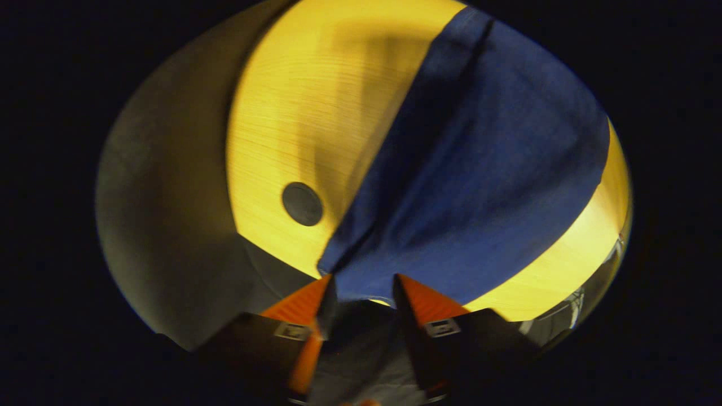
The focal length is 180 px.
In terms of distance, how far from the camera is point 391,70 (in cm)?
8.6

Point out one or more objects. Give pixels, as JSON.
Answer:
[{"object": "wooden table", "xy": [293, 101]}, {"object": "round dark grommet", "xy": [302, 203]}, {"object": "jeans", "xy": [479, 163]}]
